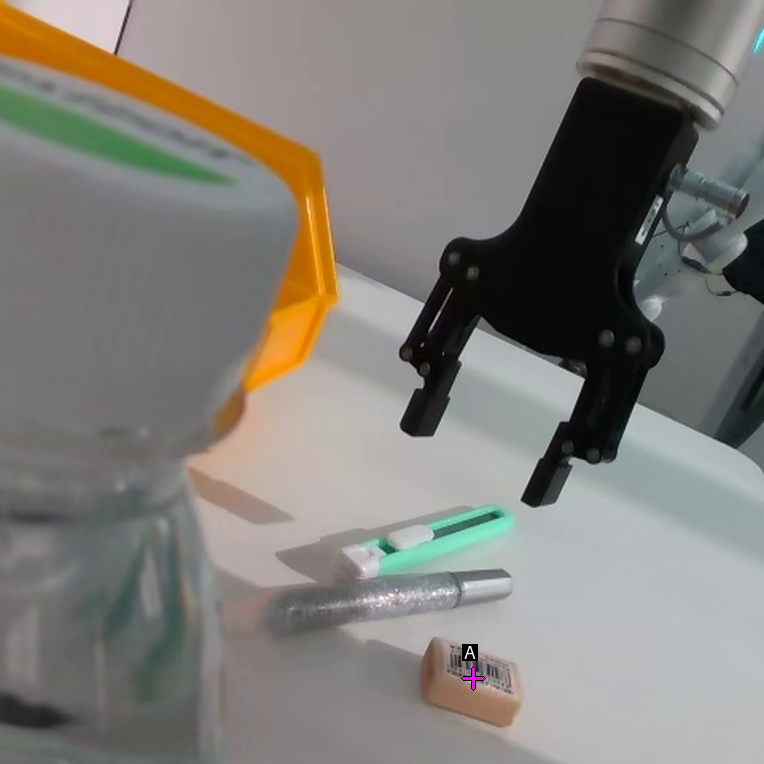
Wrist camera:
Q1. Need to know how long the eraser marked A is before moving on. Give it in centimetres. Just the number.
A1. 3.5

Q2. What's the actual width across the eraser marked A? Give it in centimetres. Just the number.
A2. 2.2

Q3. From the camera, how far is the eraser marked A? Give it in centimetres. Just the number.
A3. 32.0

